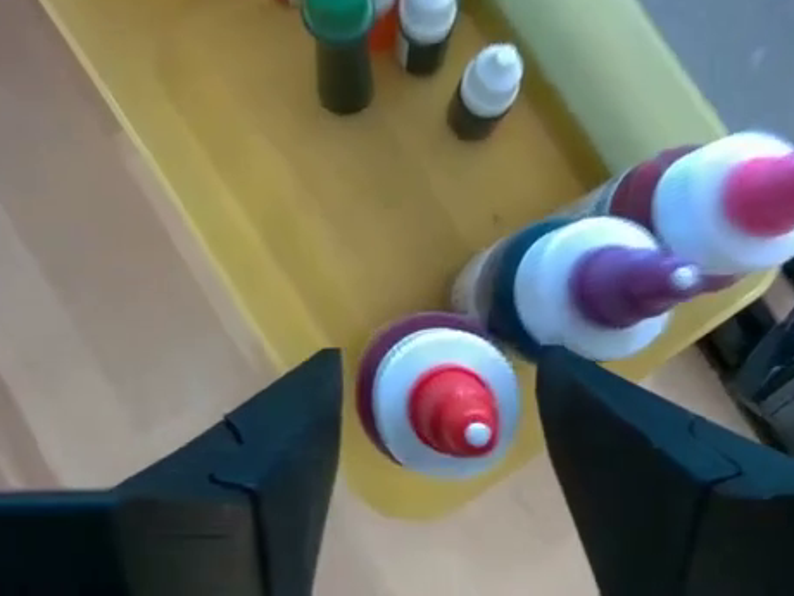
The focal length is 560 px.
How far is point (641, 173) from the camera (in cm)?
12.8
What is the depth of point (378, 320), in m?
0.199
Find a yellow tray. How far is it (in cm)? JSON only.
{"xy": [342, 208], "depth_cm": 20.1}
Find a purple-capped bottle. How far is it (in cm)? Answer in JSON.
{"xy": [577, 285], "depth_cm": 10.1}
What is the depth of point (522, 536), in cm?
19.6
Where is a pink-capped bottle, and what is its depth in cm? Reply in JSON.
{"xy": [734, 197], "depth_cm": 10.4}
